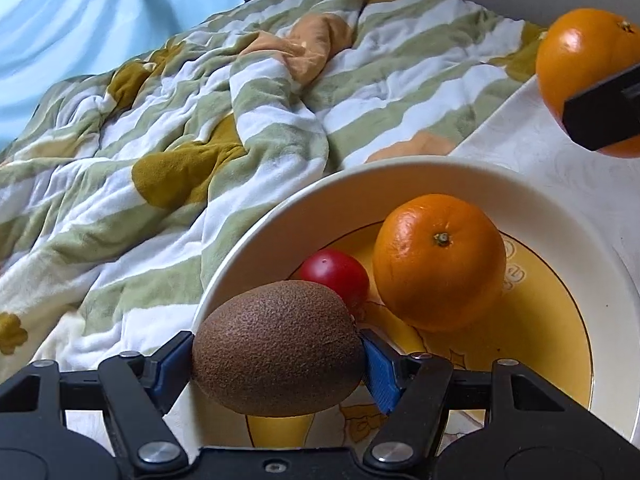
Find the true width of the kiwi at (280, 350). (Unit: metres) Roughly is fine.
Roughly 0.06 metres.
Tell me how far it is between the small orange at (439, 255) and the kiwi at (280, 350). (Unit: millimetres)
Estimated: 69 millimetres.
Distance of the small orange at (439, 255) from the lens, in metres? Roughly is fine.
0.14 metres, roughly.
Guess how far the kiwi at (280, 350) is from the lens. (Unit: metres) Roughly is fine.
0.12 metres or so.
